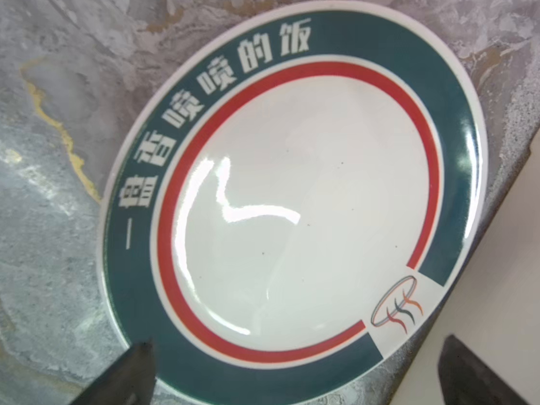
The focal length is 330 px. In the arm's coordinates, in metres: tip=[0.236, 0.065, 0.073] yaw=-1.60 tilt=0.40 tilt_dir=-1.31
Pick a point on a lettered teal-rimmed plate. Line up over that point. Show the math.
Lettered teal-rimmed plate: at (296, 192)
Spot straight below the gripper: (245, 249)
Gap right in the picture ≈ 0.025 m
Gap up in the picture ≈ 0.021 m
Picture right, in the arm's axes = (cos(yaw), sin(yaw)) = (cos(-1.60), sin(-1.60)) = (-0.029, -1.000)
Picture up, in the arm's axes = (-sin(yaw), cos(yaw)) = (1.000, -0.029)
Move = gap right · picture right + gap up · picture up = 0.025 · (-0.029, -1.000) + 0.021 · (1.000, -0.029) = (0.020, -0.026) m
Goal = tip + move = (0.236, 0.065) + (0.020, -0.026) = (0.256, 0.039) m
Length of the move = √(0.020² + (-0.026)²) = 0.033 m
Lined up already (within 0.02 m)? 0.033 ≥ 0.02, so no
